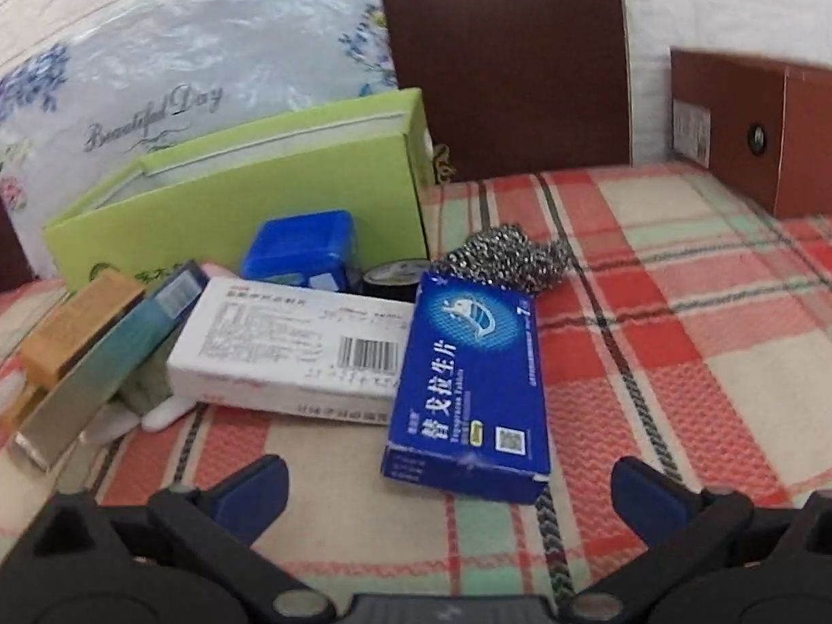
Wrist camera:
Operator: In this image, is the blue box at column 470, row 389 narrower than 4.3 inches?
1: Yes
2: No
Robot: 1: Yes
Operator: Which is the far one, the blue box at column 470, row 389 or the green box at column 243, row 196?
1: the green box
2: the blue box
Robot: 1: the green box
